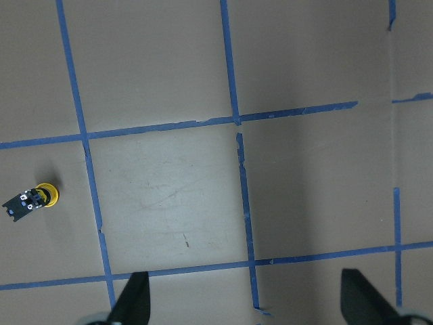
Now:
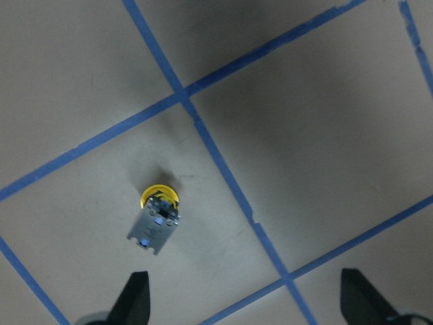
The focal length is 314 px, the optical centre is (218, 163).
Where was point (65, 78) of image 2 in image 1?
[20, 100]
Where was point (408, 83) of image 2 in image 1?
[228, 187]
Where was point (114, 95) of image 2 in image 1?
[44, 120]
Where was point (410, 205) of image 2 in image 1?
[207, 265]
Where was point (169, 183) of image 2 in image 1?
[57, 186]
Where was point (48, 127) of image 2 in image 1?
out of view
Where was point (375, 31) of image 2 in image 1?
[215, 147]
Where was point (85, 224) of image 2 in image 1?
out of view
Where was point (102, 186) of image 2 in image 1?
[16, 170]
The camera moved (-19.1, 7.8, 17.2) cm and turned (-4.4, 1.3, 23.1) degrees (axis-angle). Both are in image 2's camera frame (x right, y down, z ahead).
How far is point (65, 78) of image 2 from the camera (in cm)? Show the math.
Same point in image 1: (20, 100)
Lens distortion: small
Corrected for the turn = (20, 100) rotated by (4.4, -1.3, -23.1) degrees = (-6, 161)
Shift in y = 161 - 78 = 83 px
Pixels from centre = 161 - 163 = -2 px
Depth = (focal length · move down - pixels from centre · move ahead) / shift = (314 · 7.8 - (-2) · 17.2) / 83 = (2449.2 - (-34.4)) / 83 = 2483.6 / 83 = 29.9 cm
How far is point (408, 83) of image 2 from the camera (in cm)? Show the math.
Same point in image 1: (228, 187)
Lens distortion: small
Corrected for the turn = (228, 187) rotated by (4.4, -1.3, -23.1) degrees = (225, 159)
Shift in x = 225 - 408 = -183 px
Pixels from centre = 225 - 218 = 7 px
Depth = (focal length · move right - pixels from centre · move ahead) / shift = (314 · (-19.1) - 7 · 17.2) / (-183) = (-5997.4 - 120.4) / (-183) = -6117.8 / (-183) = 33.4 cm
